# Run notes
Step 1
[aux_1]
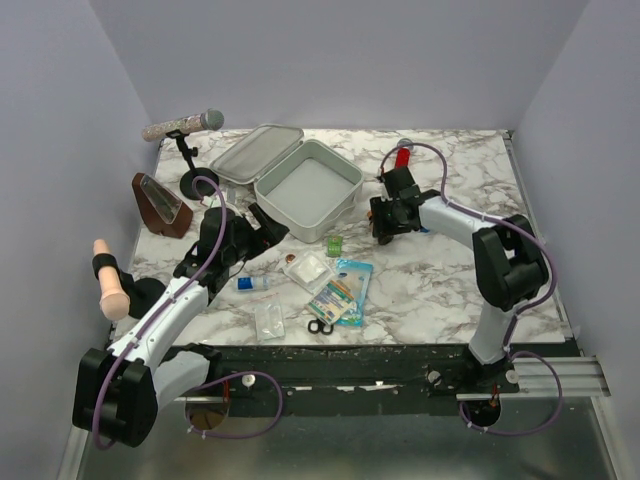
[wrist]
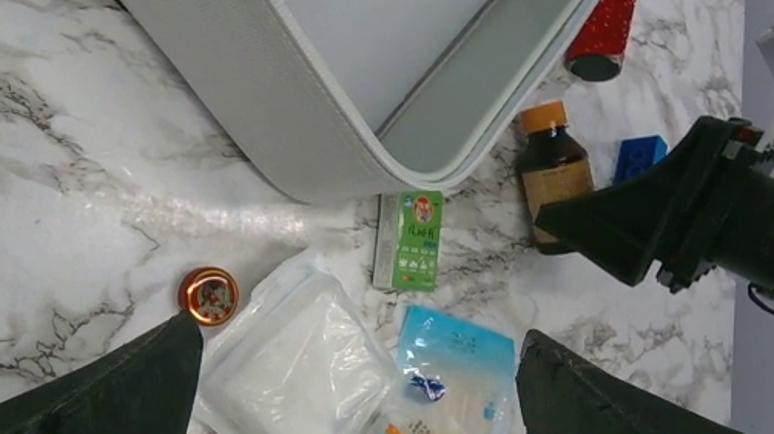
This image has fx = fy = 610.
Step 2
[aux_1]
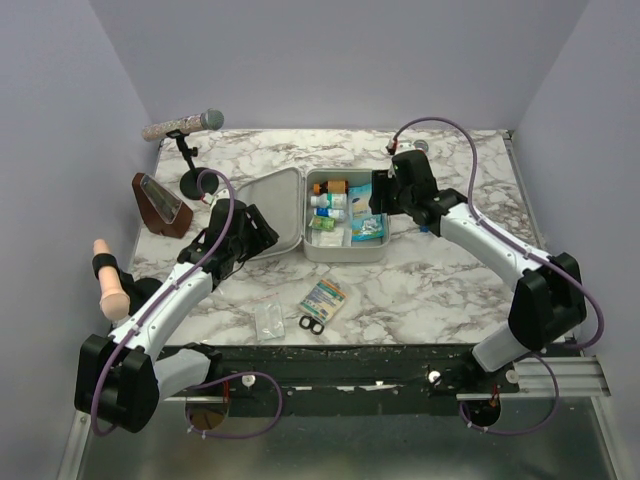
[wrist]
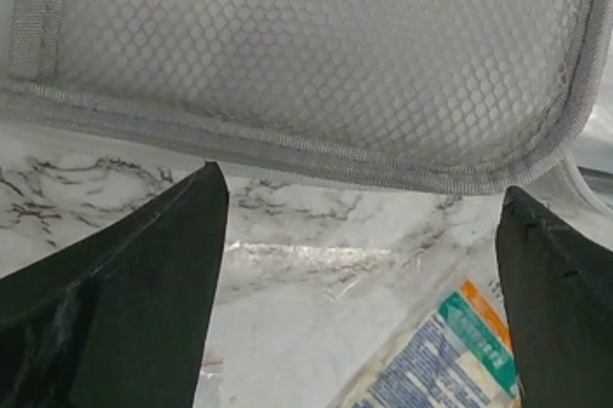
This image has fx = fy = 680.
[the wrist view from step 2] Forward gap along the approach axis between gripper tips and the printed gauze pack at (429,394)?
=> 18 mm
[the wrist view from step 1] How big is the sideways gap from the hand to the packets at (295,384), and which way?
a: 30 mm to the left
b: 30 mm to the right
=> a
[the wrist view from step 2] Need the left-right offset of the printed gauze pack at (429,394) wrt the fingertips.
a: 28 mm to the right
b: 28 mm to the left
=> a
